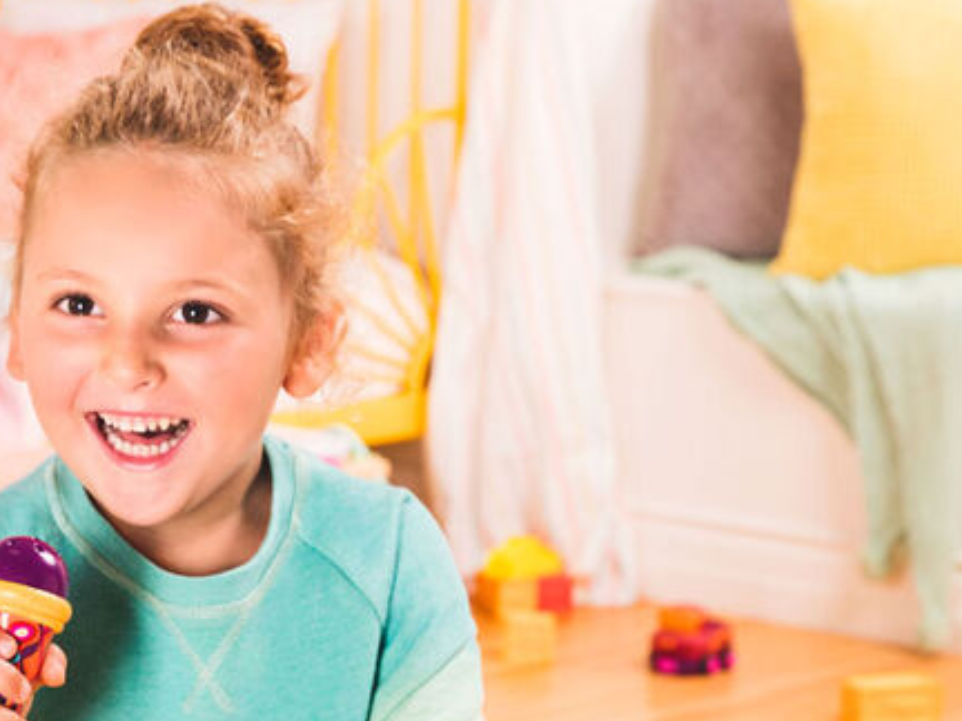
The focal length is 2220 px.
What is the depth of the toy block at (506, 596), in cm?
325.8
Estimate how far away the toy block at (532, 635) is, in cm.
303.5
